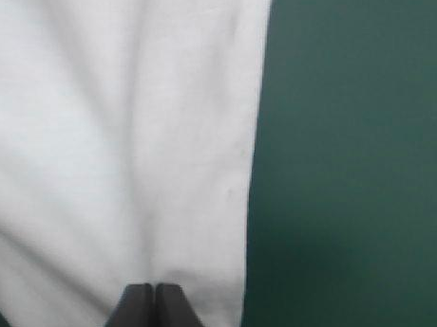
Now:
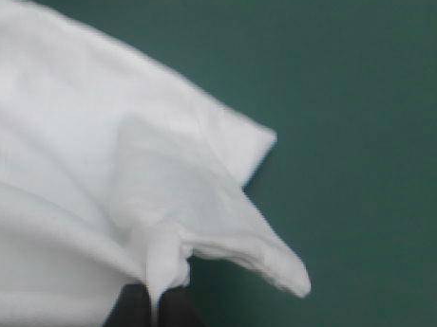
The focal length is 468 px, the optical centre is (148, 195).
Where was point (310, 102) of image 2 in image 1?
out of view
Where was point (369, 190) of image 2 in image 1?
out of view
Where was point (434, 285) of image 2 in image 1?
out of view
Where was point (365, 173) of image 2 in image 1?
out of view
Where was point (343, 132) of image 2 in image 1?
out of view
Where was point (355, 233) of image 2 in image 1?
out of view
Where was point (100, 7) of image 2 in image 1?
out of view
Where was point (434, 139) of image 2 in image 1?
out of view
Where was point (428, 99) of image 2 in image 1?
out of view
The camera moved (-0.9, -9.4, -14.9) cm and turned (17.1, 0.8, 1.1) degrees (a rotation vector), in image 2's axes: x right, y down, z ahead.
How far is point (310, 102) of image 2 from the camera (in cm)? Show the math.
Match in image 1: out of view, so can't triangulate
Depth by eye ≈ 33.4 cm
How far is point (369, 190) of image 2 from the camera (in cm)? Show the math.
Match in image 1: out of view, so can't triangulate
Depth by eye ≈ 31.9 cm
